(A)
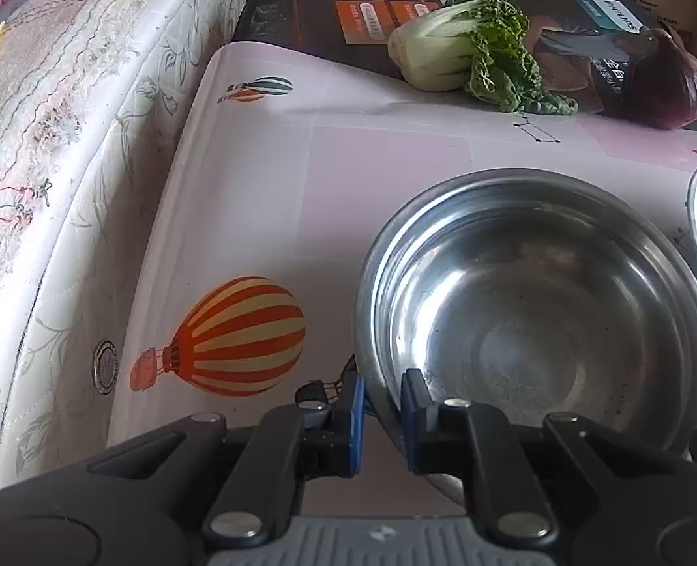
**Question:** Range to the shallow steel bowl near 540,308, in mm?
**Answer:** 197 millimetres

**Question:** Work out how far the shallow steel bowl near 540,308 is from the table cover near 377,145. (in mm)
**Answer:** 153 millimetres

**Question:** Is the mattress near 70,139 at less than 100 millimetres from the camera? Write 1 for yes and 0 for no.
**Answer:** 0

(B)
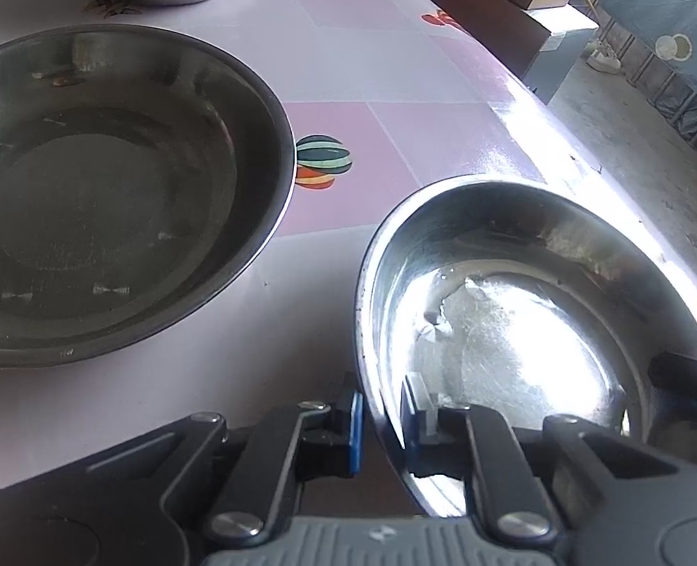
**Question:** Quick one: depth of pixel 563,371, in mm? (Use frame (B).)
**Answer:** 189 millimetres

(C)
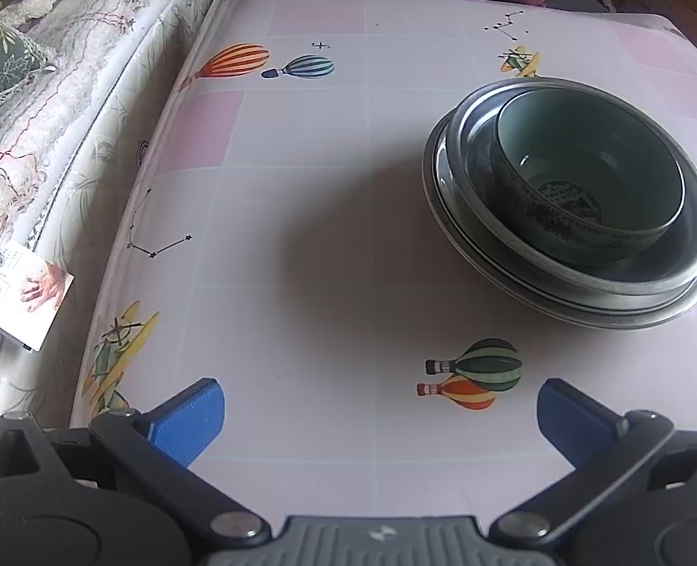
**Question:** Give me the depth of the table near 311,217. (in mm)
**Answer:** 301 millimetres

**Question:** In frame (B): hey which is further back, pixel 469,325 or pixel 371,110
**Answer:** Pixel 371,110

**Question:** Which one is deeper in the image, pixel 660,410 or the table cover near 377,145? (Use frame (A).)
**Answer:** The table cover near 377,145

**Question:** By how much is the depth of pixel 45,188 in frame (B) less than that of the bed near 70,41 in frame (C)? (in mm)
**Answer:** 170 millimetres

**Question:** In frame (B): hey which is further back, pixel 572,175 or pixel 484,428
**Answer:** Pixel 572,175

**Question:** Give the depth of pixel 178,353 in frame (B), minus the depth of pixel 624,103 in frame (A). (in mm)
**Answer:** -238 millimetres

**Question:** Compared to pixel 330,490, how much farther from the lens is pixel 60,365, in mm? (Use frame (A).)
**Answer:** 89 millimetres

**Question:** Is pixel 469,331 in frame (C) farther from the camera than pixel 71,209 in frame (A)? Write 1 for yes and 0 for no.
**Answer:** 0

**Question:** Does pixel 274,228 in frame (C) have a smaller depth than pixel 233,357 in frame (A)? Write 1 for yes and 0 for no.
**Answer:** 0

